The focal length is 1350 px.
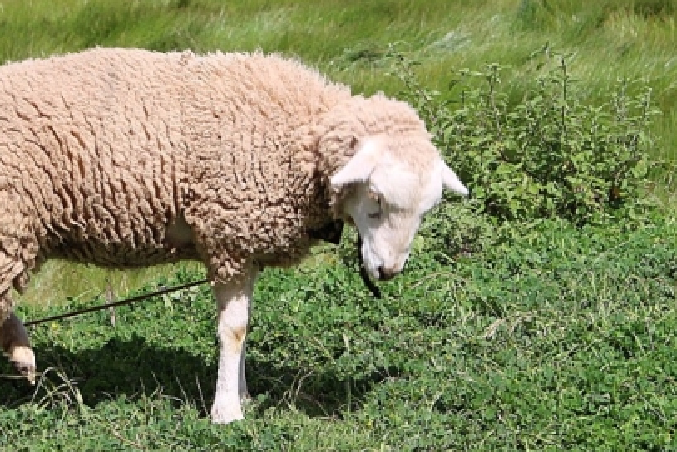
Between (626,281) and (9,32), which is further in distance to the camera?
(9,32)

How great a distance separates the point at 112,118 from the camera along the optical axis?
6.16 m

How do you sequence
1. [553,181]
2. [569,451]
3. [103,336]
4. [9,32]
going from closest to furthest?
[569,451]
[103,336]
[553,181]
[9,32]

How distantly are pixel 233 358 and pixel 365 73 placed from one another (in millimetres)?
5714

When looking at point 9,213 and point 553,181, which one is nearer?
point 9,213

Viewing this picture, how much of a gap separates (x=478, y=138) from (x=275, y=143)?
128 inches

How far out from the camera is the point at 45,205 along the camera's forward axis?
6123 millimetres

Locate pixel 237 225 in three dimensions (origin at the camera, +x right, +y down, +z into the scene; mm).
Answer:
(-468, -4, 6201)

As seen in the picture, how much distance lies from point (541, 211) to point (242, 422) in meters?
3.56

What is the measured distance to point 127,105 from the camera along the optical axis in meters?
6.23

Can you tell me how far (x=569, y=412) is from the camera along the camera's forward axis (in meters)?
6.31

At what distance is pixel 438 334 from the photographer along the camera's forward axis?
7.22 meters

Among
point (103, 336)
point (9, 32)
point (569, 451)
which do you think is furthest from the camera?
point (9, 32)

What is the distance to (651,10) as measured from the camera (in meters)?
13.8

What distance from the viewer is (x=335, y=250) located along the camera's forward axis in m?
8.95

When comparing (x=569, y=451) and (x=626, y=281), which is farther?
(x=626, y=281)

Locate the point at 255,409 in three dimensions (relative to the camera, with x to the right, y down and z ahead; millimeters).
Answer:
(-406, 892, 6588)

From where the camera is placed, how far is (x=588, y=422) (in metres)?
6.22

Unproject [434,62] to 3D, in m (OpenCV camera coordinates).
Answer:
(0.86, -1.46, 12.02)

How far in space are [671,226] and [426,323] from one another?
7.34 feet

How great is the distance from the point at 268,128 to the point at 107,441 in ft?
5.29

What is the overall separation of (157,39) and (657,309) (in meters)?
6.74

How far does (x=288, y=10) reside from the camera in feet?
45.0
